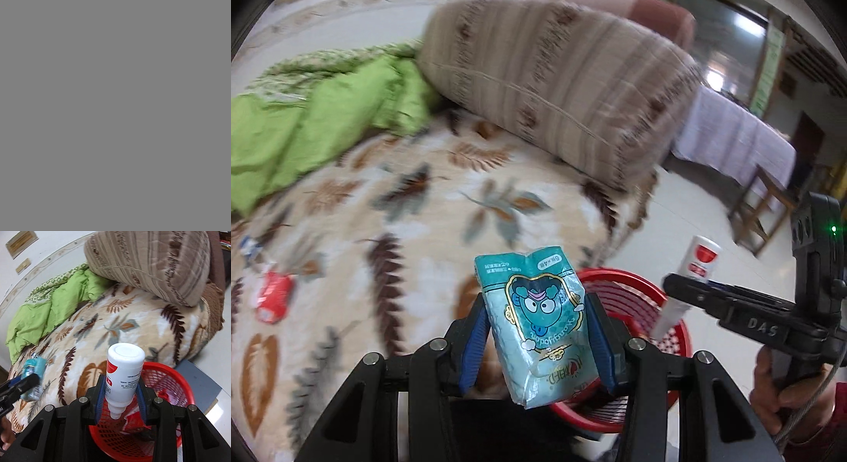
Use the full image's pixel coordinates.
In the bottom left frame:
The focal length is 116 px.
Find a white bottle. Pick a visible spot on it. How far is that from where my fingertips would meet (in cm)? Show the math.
Where the fingertips would meet: pixel (120, 379), depth ≈ 12.9 cm
White bottle: pixel (124, 373), depth ≈ 8.4 cm
Forward = object depth - fingertip depth = 8.4 - 12.9 = -4.5 cm
Right of the fingertips ≈ 0.3 cm
Down from the fingertips ≈ -1.7 cm
Straight-line distance = sqrt(forward^2 + right^2 + down^2) = sqrt((-4.5)^2 + 0.3^2 + (-1.7)^2) = 4.8 cm
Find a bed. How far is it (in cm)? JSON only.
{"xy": [121, 323], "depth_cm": 39.4}
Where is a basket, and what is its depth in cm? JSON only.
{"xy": [176, 377], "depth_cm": 19.2}
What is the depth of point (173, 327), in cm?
29.5
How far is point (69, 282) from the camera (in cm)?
70.7
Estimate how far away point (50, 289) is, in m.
0.749
